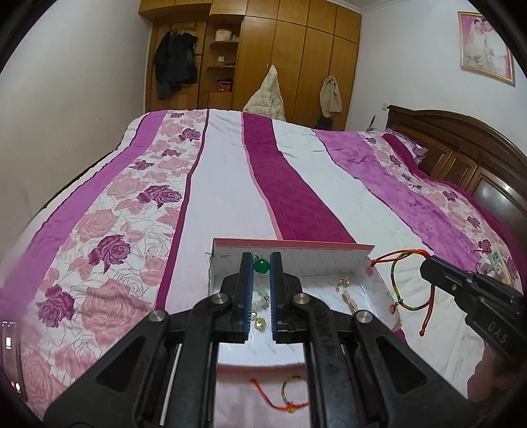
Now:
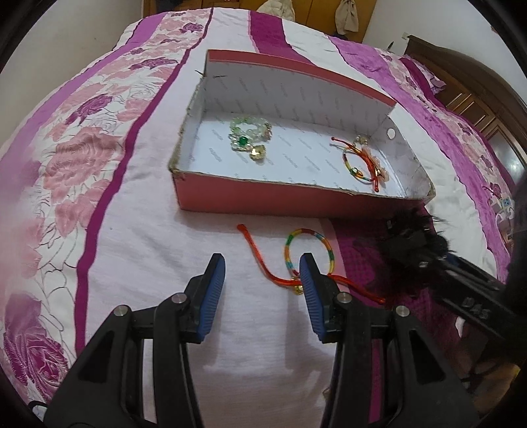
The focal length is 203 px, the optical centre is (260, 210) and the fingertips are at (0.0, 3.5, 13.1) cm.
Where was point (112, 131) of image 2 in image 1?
[141, 295]
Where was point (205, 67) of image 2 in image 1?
[212, 250]
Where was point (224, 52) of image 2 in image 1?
[228, 240]
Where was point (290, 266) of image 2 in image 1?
[285, 399]
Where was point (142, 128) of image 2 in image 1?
[167, 299]
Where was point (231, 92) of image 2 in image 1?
[235, 264]
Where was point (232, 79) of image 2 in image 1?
[235, 257]
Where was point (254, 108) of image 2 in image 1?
[254, 273]
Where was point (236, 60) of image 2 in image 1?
[238, 245]
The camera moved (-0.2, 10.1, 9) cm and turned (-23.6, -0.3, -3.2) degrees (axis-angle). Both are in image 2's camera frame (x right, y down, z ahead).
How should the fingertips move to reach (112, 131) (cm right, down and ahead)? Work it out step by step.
In image 1: (141, 295)
Lens distortion: too large to triangulate
Depth by eye ~ 17.9 cm
Right of the camera ~ -17.5 cm
Down from the camera ~ -9.3 cm
From the fingertips = (right, down, depth) - fingertips = (-17.5, -9.3, 17.9) - (0.0, 3.5, 13.1) = (-17.5, -12.8, 4.8) cm
Between the fingers? no
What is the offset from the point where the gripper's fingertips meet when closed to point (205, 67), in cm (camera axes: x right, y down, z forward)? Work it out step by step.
In image 1: (212, 250)
Lens distortion: too large to triangulate
Depth by eye ~ 18.4 cm
Right of the camera ~ -6.3 cm
Down from the camera ~ -16.3 cm
From the fingertips = (right, down, depth) - fingertips = (-6.3, -16.3, 18.4) - (0.0, 3.5, 13.1) = (-6.3, -19.8, 5.3) cm
Between the fingers? no
